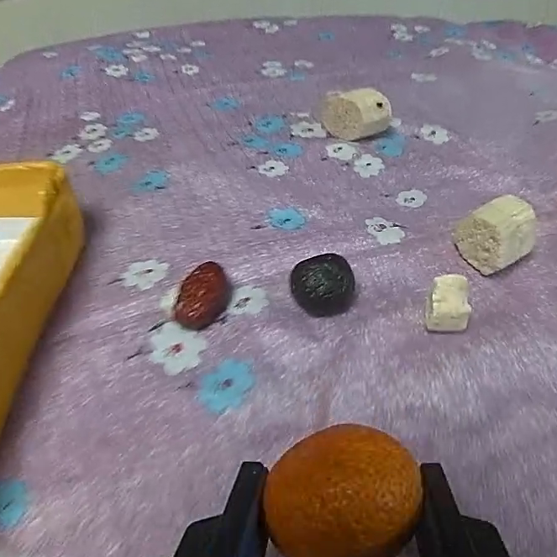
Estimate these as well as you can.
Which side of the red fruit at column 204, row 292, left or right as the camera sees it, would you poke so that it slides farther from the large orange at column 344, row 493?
Right
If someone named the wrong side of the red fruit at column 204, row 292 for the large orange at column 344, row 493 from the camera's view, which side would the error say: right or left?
Left
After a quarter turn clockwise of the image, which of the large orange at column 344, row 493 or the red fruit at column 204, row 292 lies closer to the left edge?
The large orange
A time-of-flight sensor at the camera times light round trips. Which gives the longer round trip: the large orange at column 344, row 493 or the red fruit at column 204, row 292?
The red fruit
